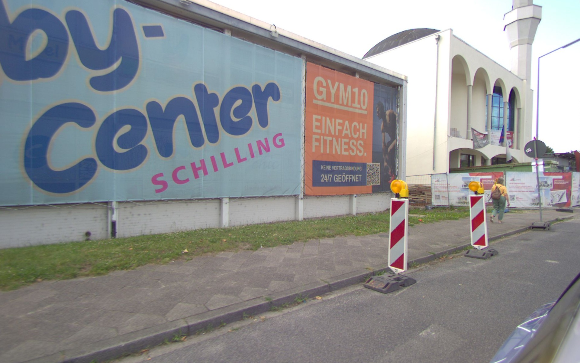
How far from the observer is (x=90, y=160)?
8.78 meters

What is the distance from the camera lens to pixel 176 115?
33.4 feet

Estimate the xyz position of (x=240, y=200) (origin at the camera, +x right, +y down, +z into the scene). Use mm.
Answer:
(-1822, 870, 12115)

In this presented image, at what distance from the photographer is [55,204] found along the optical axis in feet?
28.0

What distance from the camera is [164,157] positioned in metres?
9.98

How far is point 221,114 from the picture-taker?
1120 centimetres

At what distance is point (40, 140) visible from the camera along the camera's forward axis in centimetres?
803

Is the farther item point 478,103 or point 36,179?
point 478,103

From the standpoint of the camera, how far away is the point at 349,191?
15.6 meters

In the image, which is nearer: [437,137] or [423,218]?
[423,218]

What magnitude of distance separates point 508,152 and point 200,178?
104 feet

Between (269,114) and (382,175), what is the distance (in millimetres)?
8169

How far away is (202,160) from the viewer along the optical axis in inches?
425

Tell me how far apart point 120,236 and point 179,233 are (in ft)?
5.82

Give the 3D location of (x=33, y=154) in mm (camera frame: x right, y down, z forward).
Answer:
(-6718, -607, 7967)

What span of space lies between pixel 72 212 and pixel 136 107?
3.53 meters

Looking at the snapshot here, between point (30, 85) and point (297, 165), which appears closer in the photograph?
point (30, 85)

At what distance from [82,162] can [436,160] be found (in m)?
21.6

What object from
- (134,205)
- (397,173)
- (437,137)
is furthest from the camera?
(437,137)

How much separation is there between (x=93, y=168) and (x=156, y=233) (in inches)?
109

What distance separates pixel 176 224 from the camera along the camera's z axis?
416 inches

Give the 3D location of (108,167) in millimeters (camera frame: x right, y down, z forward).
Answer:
(-5316, -300, 8982)

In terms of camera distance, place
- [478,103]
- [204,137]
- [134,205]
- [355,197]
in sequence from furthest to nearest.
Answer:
[478,103], [355,197], [204,137], [134,205]
